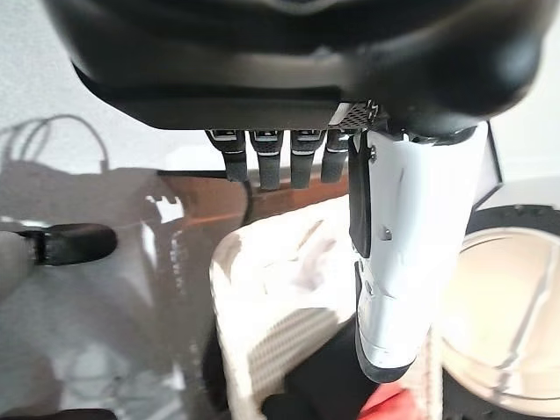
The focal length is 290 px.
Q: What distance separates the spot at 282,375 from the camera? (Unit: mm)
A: 312 mm.
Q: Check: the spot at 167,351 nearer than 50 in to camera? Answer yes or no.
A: Yes.
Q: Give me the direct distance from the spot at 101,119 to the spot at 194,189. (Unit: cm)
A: 19.8 cm.
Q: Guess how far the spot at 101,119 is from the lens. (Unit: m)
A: 0.507 m.
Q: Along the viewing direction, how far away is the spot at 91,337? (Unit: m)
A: 0.493 m.
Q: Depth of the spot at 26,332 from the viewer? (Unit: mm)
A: 450 mm.
